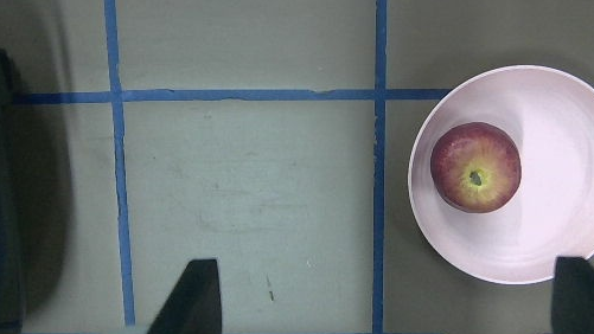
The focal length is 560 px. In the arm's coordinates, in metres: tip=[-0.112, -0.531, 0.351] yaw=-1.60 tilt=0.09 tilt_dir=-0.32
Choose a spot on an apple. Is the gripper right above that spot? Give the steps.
Apple: at (476, 172)
Spot straight below the gripper: (357, 133)
Gap right in the image: about 0.092 m
Gap up in the image: about -0.025 m
Image right, in the arm's axes = (cos(yaw), sin(yaw)) = (cos(-1.60), sin(-1.60)) = (-0.029, -1.000)
Image up, in the arm's axes = (-sin(yaw), cos(yaw)) = (1.000, -0.029)
Move = gap right * image right + gap up * image up = 0.092 * (-0.029, -1.000) + (-0.025) * (1.000, -0.029) = (-0.028, -0.091) m
Goal = tip + move = (-0.112, -0.531) + (-0.028, -0.091) = (-0.140, -0.622) m
Distance to move = sqrt((-0.028)^2 + (-0.091)^2) = 0.095 m
Lined up (within 0.02 m)? 0.095 >= 0.02, so no
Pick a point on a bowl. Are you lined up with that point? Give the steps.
Bowl: at (568, 204)
Spot straight below the gripper: (357, 133)
Gap right in the image: about 0.193 m
Gap up in the image: about -0.070 m
Image right, in the arm's axes = (cos(yaw), sin(yaw)) = (cos(-1.60), sin(-1.60)) = (-0.029, -1.000)
Image up, in the arm's axes = (-sin(yaw), cos(yaw)) = (1.000, -0.029)
Move = gap right * image right + gap up * image up = 0.193 * (-0.029, -1.000) + (-0.070) * (1.000, -0.029) = (-0.076, -0.191) m
Goal = tip + move = (-0.112, -0.531) + (-0.076, -0.191) = (-0.188, -0.722) m
Distance to move = sqrt((-0.076)^2 + (-0.191)^2) = 0.206 m
Lined up (within 0.02 m)? 0.206 >= 0.02, so no
